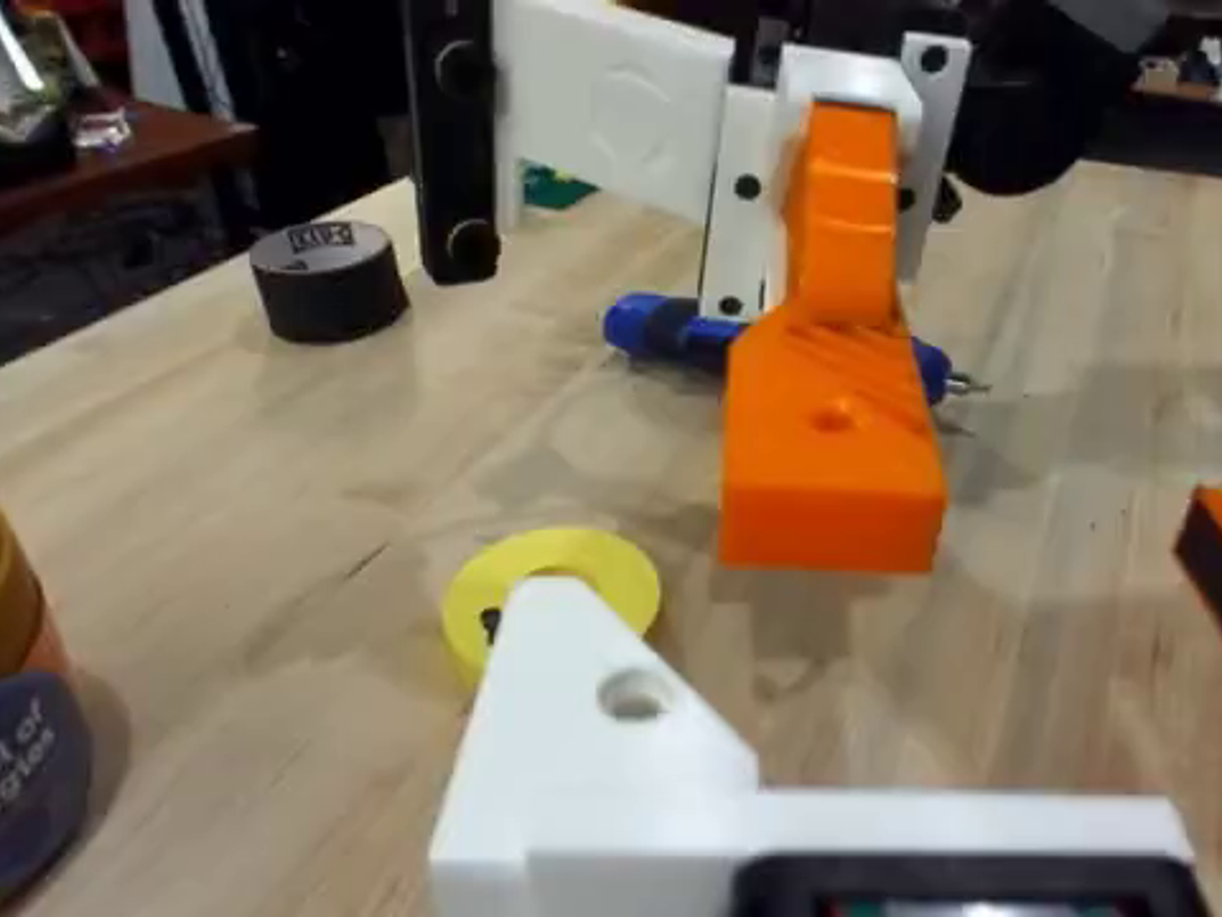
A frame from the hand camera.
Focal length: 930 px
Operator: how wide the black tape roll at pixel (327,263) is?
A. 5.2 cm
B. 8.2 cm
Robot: B.
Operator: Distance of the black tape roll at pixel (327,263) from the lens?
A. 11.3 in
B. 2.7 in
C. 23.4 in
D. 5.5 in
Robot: C.
